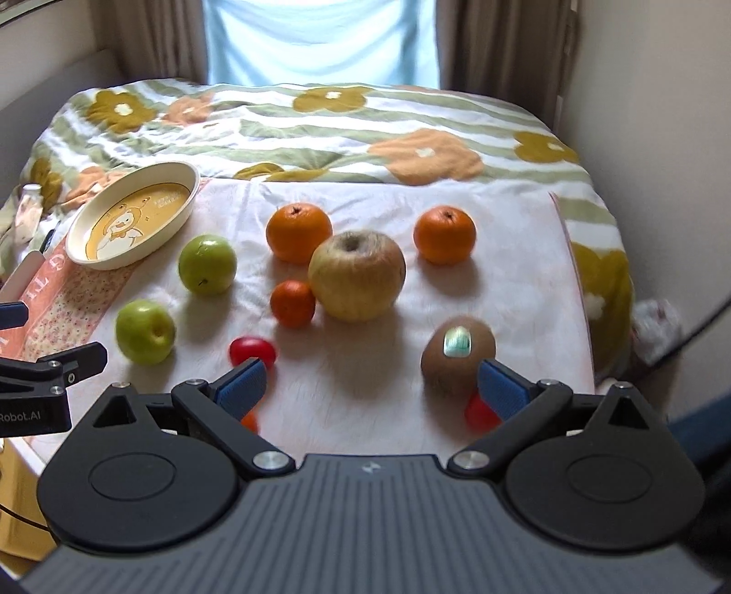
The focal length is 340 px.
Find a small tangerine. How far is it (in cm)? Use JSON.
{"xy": [293, 303], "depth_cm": 25.0}
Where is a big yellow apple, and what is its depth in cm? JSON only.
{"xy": [357, 274], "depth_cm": 23.4}
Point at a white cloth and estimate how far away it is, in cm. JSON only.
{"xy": [502, 283], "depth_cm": 29.2}
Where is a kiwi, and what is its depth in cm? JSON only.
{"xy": [458, 360], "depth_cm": 20.9}
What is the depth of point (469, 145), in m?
0.837
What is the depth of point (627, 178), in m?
0.736
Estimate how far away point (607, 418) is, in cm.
6.2
